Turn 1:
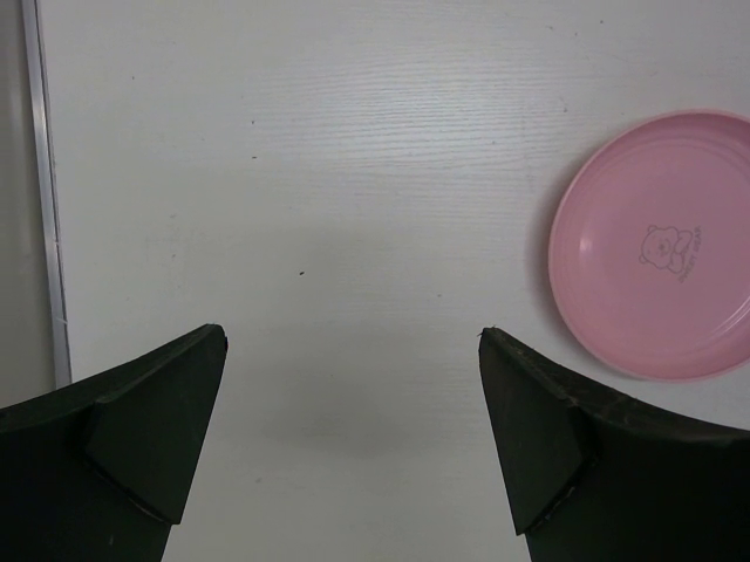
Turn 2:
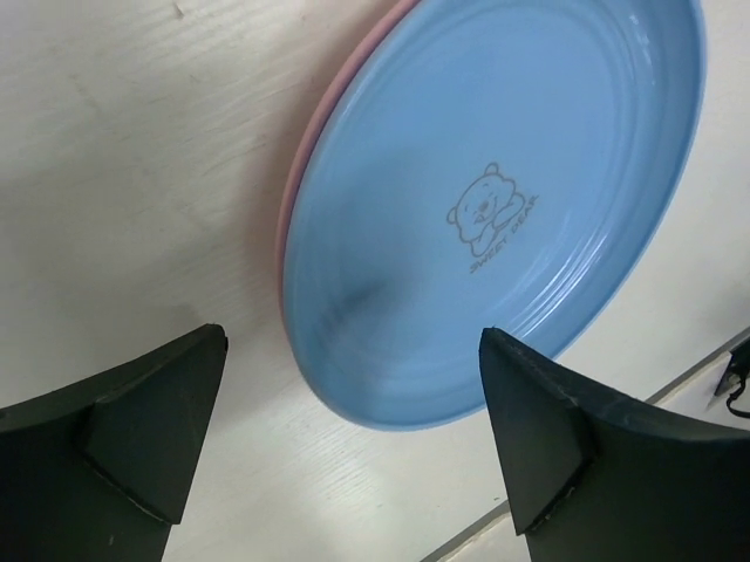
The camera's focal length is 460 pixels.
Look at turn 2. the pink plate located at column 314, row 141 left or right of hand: left
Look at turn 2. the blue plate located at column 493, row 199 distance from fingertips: 3.5 in
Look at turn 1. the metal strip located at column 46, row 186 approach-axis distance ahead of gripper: 8.1 in
